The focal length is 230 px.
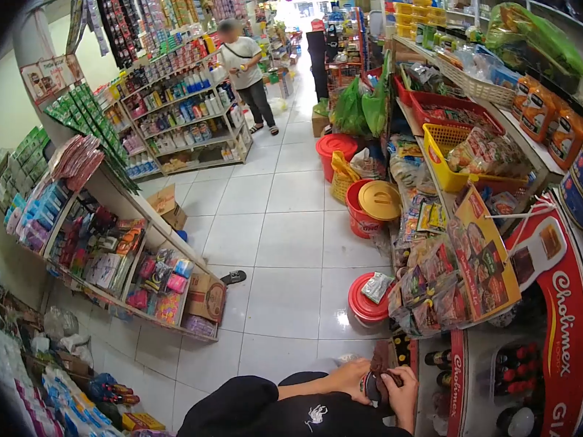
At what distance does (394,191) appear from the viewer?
1.440m

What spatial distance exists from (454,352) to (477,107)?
1.214 meters

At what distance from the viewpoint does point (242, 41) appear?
184.3 cm

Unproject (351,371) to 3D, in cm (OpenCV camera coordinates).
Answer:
(12.2, 32.2, 38.0)

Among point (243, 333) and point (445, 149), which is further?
point (243, 333)

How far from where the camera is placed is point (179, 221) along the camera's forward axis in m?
1.898

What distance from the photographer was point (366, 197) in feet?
4.516

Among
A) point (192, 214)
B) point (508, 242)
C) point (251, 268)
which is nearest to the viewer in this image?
point (508, 242)

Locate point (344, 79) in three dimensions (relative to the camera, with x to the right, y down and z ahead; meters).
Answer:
(0.420, -1.134, 1.543)

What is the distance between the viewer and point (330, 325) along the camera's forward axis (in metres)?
1.302

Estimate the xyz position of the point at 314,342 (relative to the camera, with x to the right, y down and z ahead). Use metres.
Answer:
(0.136, 0.779, 1.254)

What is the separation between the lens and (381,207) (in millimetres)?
1359

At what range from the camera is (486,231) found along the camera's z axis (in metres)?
0.308

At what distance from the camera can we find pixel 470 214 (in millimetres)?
356

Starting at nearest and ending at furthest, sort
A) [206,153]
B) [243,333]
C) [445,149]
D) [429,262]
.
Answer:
[429,262] → [445,149] → [243,333] → [206,153]

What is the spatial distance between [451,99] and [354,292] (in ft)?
3.758

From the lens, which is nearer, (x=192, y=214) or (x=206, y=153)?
(x=192, y=214)

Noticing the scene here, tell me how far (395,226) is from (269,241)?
942 mm

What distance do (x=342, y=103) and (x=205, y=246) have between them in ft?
5.251

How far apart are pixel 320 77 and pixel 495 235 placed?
233.6cm

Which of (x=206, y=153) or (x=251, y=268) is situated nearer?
(x=251, y=268)

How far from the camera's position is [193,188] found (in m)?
2.259

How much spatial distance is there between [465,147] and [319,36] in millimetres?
2020
